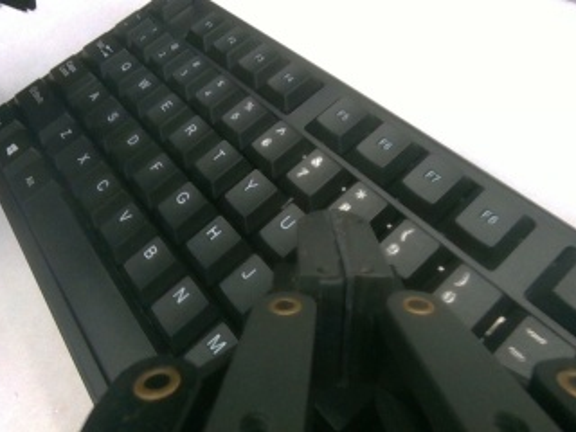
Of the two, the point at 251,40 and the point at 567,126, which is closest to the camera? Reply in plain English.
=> That's the point at 567,126.
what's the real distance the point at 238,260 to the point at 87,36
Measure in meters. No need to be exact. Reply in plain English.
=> Straight line: 0.19 metres.
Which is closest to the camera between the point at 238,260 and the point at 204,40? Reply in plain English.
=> The point at 238,260 is closest.
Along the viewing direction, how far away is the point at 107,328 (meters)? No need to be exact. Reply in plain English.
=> Estimated at 0.12 metres.
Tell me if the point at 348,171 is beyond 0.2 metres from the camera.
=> no
